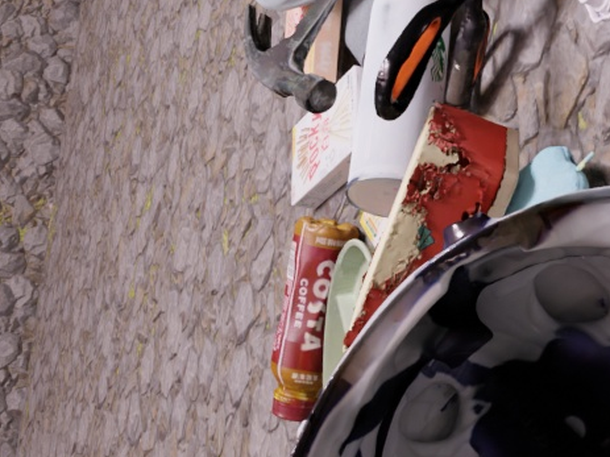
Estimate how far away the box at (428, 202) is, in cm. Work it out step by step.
Opposite edges: (446, 104), (352, 344)
Physical span ~ 16.6 cm
Span in pixels = sqrt((446 - 352)**2 + (344 - 104)**2) = 258 px
Focal length ~ 1210 px
Distance = focal length * physical span / span in pixels = 1210 * 16.6 / 258 = 77.9 cm
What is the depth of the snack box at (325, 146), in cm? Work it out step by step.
Opposite edges: (357, 66), (293, 205)
Physical span ~ 14.5 cm
Span in pixels = sqrt((357 - 293)**2 + (205 - 66)**2) = 153 px
Distance = focal length * physical span / span in pixels = 1210 * 14.5 / 153 = 114.7 cm
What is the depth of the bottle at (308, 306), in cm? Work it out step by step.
Opposite edges: (329, 219), (279, 418)
Physical span ~ 18.2 cm
Span in pixels = sqrt((329 - 279)**2 + (418 - 219)**2) = 205 px
Distance = focal length * physical span / span in pixels = 1210 * 18.2 / 205 = 107.4 cm
